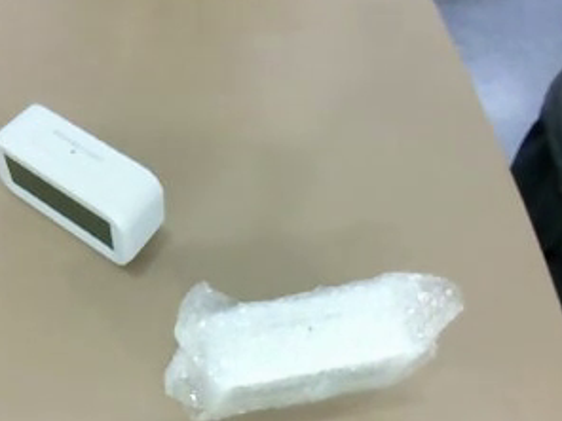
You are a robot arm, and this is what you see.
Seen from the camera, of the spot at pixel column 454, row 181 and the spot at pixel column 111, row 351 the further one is the spot at pixel column 454, row 181.
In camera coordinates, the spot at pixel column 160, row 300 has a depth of 20.0 inches.
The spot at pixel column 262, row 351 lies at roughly 16.3 inches from the camera.
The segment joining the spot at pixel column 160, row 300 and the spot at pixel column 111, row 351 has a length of 2.1 inches.
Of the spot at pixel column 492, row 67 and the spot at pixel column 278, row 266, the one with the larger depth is the spot at pixel column 492, row 67.
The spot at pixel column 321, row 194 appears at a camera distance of 22.6 inches.
